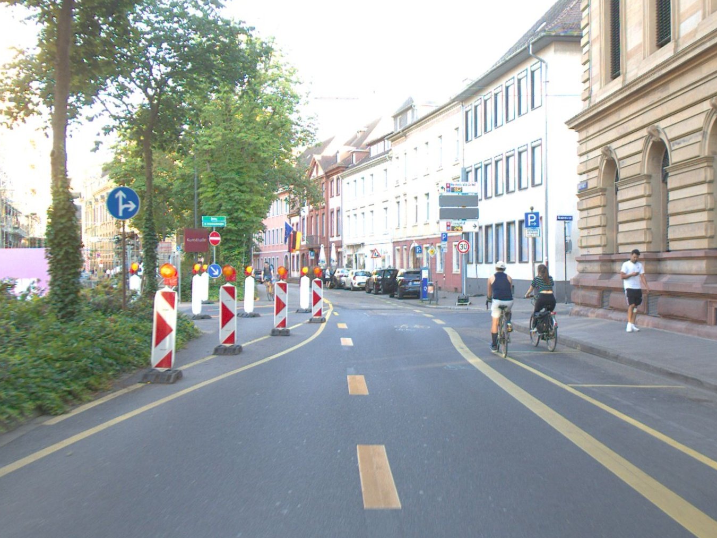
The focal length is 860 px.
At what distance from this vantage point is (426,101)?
6332 cm

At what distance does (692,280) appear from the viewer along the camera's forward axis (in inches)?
685

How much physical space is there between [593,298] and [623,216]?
2970 mm

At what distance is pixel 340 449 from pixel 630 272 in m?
13.5

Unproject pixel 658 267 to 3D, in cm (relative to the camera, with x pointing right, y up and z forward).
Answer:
(733, 3, 2049)

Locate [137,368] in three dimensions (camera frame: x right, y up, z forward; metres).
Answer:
(-3.17, -1.37, 12.60)

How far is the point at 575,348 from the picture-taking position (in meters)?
17.2

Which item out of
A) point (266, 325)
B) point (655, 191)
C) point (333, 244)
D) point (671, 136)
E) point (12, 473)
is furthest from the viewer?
point (333, 244)

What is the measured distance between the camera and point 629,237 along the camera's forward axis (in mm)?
21682

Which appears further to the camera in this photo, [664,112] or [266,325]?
[266,325]

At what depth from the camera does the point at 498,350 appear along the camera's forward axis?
1588 cm

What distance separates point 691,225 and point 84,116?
13.9m

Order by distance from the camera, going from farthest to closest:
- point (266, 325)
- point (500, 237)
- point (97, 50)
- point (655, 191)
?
1. point (500, 237)
2. point (266, 325)
3. point (655, 191)
4. point (97, 50)

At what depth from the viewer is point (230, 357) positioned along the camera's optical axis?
15133 millimetres

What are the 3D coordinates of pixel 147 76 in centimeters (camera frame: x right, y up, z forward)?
(-409, 358, 1703)

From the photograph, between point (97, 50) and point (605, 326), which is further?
point (605, 326)

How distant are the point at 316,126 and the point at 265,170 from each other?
1022cm

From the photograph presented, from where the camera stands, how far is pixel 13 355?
9.06m

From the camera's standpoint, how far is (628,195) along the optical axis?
71.0 ft

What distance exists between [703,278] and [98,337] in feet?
38.8

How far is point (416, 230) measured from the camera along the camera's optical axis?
62.2m

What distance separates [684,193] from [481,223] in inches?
1190

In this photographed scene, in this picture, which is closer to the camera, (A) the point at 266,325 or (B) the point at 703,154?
(B) the point at 703,154
